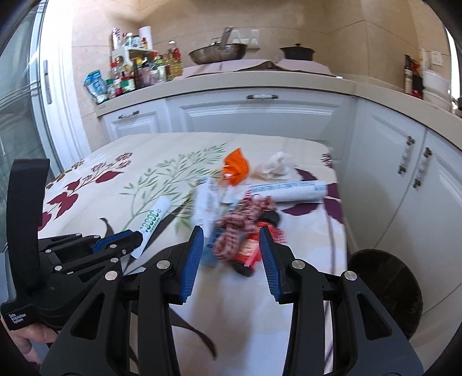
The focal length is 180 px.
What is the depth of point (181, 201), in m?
0.250
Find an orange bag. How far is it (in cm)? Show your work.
Location: (234, 171)
Edge pixels: (226, 156), (243, 179)
Size in the image = √((243 − 226)² + (179 − 156)²) = 29 px
True size ≈ 4.5 cm
Depth = focal length × true size ÷ size in the image = 180 × 4.5 ÷ 29 = 27.9 cm
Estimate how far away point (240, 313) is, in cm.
11.9
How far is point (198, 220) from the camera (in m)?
0.165
